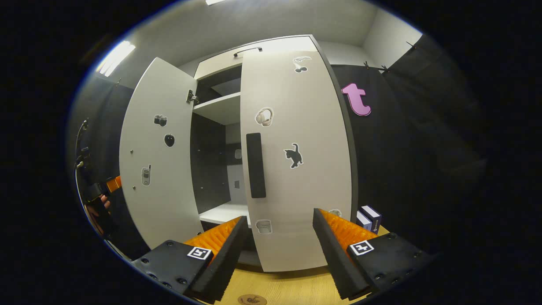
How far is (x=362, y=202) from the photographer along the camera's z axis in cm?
66.1

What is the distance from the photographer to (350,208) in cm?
25.8

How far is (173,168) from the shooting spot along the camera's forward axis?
0.351 m

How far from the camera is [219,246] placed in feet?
0.257

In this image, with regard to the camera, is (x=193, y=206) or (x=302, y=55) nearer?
(x=302, y=55)

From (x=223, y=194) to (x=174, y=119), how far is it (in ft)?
1.451

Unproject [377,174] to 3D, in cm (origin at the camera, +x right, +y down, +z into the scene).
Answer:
(62.4, 14.6, 65.0)

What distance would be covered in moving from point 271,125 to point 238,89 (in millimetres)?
405

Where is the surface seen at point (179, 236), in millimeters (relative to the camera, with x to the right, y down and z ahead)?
(-297, 303, 301)

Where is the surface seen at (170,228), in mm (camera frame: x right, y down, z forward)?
(-303, 253, 280)

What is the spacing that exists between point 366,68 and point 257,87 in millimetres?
1015

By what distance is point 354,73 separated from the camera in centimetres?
74.0

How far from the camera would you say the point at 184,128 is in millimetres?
401

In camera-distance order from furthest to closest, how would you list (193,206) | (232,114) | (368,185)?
(368,185) → (232,114) → (193,206)

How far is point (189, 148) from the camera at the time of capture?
42.5 centimetres

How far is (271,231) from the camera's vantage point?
0.955 ft

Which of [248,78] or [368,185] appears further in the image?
[368,185]

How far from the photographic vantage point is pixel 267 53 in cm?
35.8

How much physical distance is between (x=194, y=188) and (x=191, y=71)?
5.725 feet

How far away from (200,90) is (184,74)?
4.47 inches

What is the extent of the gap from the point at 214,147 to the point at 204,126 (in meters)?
0.121

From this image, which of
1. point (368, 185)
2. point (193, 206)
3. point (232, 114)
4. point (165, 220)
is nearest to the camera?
point (165, 220)
